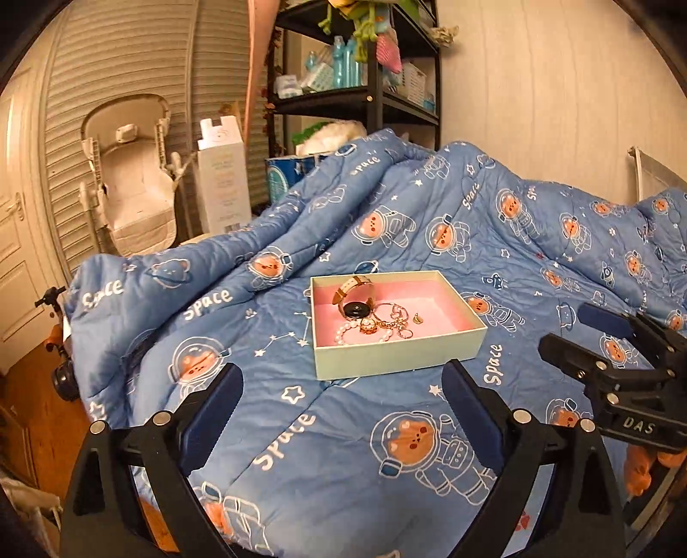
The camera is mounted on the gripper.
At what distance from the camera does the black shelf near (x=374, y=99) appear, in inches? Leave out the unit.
24.8

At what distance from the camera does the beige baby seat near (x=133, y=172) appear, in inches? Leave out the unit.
34.4

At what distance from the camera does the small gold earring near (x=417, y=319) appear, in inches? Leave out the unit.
14.2

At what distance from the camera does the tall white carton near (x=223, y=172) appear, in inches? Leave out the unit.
20.9

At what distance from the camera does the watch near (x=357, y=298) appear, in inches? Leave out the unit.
15.4

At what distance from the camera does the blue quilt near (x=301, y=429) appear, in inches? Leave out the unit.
8.3

